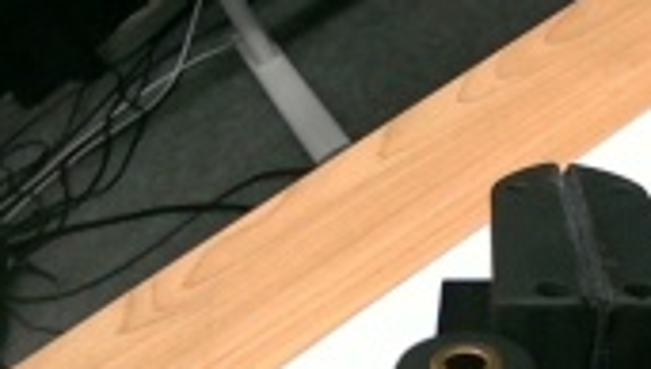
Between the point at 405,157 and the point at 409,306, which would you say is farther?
the point at 405,157

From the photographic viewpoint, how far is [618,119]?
1.004 feet

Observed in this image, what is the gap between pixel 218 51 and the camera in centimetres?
180.1

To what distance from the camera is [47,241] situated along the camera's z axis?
1.575 meters

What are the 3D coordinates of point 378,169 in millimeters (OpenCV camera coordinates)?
(22, -6, 341)

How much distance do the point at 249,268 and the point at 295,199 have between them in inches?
1.41

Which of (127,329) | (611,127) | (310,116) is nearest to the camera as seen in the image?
(611,127)

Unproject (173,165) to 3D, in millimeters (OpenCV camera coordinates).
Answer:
(-264, -30, 1595)

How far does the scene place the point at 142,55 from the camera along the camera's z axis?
6.259ft

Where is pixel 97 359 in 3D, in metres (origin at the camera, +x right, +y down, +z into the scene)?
(-0.084, 0.067, 0.332)

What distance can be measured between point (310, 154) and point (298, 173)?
1.51 inches

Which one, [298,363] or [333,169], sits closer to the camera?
[298,363]

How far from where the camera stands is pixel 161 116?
1723 millimetres

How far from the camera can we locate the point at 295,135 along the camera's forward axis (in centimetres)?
150.2

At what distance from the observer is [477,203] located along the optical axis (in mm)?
307

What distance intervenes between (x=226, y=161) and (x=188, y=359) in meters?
1.233

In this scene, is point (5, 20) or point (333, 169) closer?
point (333, 169)

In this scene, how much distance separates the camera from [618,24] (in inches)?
13.55

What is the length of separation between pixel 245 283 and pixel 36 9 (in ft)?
5.509

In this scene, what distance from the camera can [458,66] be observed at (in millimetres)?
1460

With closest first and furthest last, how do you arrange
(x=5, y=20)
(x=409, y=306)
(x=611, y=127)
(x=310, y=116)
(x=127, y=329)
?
(x=409, y=306) → (x=611, y=127) → (x=127, y=329) → (x=310, y=116) → (x=5, y=20)

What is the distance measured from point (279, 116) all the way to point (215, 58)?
0.960ft

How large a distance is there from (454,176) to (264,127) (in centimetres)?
125.2
